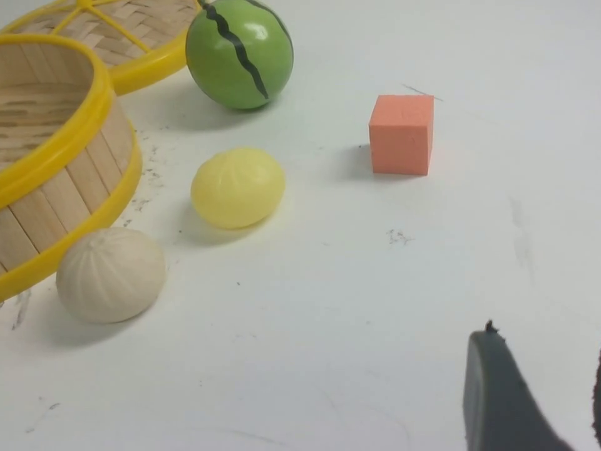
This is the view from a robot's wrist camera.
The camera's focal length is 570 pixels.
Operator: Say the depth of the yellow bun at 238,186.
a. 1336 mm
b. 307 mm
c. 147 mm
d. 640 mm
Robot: b
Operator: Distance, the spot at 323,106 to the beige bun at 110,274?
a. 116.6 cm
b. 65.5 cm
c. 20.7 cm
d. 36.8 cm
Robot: c
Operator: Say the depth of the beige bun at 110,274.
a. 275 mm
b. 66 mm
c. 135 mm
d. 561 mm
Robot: a
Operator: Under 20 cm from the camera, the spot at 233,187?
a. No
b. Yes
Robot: a
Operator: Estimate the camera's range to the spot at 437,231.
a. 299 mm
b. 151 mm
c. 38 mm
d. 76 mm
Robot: a
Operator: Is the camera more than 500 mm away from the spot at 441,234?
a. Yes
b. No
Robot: b
